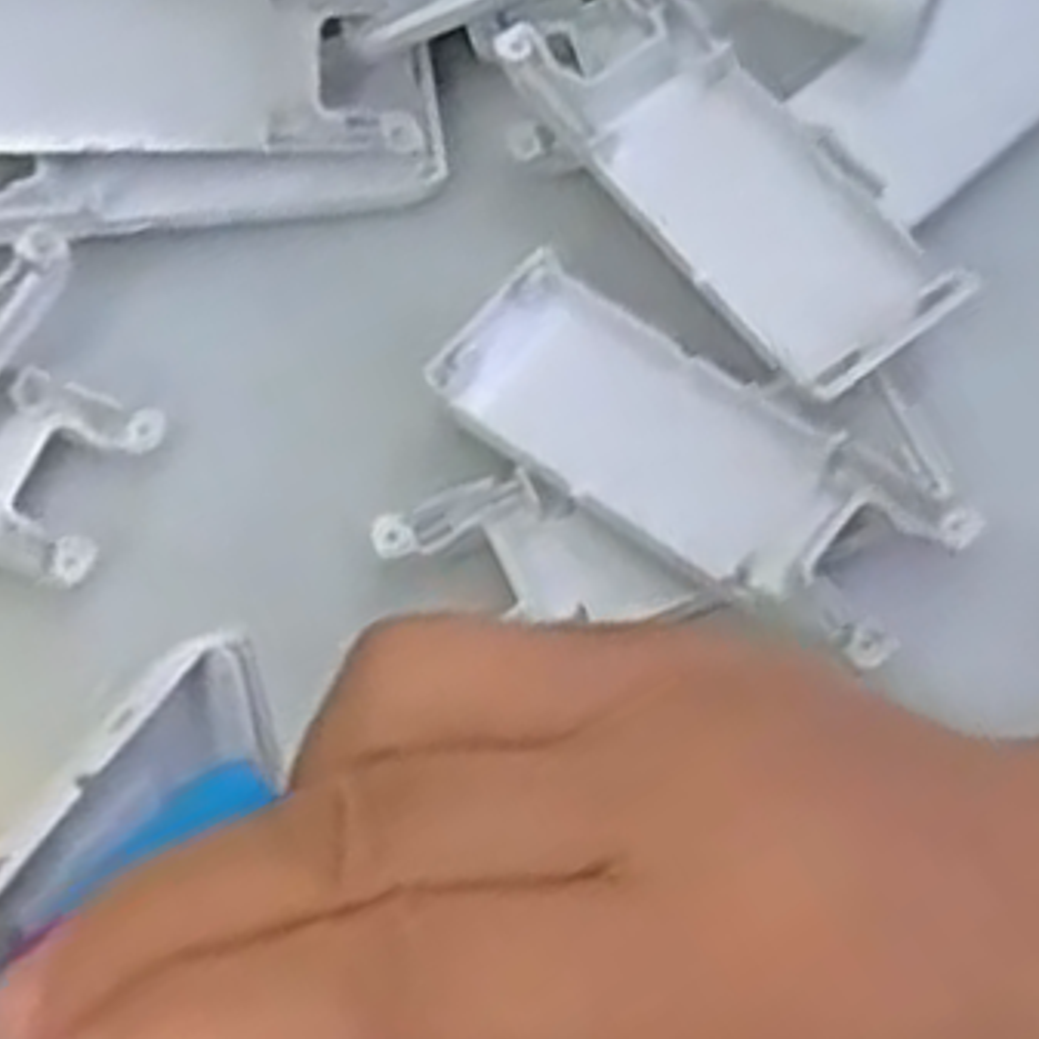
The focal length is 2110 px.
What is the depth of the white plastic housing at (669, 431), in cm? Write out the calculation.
Endpoints: (432, 360), (887, 645)
Physical span ≈ 10.3 cm
Apparent span = √((887 − 432)² + (645 − 360)²) = 537 px
Distance = focal length × physical span ÷ apparent span = 2110 × 10.3 ÷ 537 = 40.5 cm
